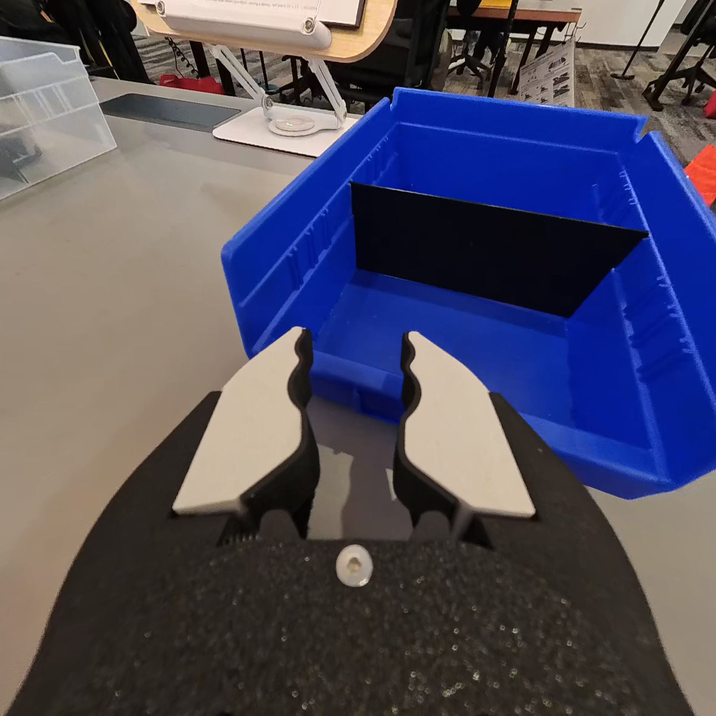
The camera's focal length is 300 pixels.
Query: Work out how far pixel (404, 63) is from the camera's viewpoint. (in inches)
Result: 53.3 in from the camera.
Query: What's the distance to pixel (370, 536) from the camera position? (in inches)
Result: Maybe 6.1 in.
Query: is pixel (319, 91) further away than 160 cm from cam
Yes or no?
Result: Yes
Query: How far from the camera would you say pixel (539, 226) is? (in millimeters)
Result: Looks like 201 mm.
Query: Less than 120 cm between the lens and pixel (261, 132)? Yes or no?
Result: Yes
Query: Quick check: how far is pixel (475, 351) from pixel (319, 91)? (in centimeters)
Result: My estimate is 312.6 cm.
